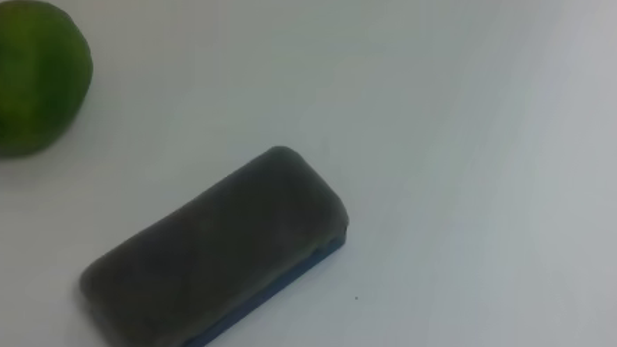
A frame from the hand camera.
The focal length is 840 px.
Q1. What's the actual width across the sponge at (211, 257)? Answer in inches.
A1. approx. 1.8in

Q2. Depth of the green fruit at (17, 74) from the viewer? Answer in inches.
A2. approx. 12.0in

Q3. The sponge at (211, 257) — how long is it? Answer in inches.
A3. approx. 3.7in

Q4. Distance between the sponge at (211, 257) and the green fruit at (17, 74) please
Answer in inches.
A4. approx. 3.8in

